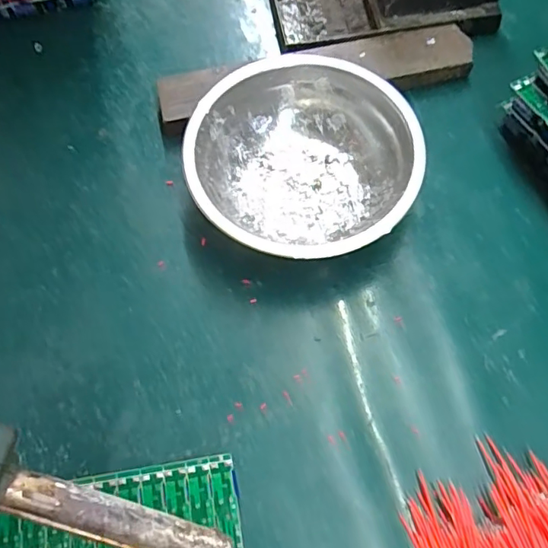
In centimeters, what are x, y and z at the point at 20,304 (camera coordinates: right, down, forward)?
(-14.2, 1.7, 30.1)

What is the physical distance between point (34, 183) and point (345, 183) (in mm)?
191

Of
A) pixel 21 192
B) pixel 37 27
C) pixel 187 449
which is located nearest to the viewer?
pixel 187 449

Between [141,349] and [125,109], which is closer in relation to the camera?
[141,349]

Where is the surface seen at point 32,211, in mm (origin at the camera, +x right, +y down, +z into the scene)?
(-145, -38, 322)

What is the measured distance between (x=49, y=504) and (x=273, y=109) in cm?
24.9

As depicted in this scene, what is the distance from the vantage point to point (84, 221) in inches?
12.61

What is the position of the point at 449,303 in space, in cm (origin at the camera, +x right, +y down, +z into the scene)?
(9.7, 1.6, 29.8)

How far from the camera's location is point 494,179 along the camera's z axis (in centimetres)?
33.0

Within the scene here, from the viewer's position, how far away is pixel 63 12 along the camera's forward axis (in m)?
0.384

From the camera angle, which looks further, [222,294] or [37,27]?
[37,27]

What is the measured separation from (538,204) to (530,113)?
53 millimetres

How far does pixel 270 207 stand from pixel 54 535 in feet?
0.658

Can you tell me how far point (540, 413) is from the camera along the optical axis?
27.2cm

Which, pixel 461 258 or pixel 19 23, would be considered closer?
pixel 461 258

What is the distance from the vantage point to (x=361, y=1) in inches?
15.21

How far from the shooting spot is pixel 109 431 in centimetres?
27.2

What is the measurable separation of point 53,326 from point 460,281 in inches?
8.95

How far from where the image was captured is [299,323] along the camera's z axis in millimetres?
295

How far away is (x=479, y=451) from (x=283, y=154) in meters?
0.202

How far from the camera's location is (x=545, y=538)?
0.233 metres

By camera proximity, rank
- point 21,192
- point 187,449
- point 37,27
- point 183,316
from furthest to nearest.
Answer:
point 37,27
point 21,192
point 183,316
point 187,449

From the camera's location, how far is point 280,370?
0.929ft
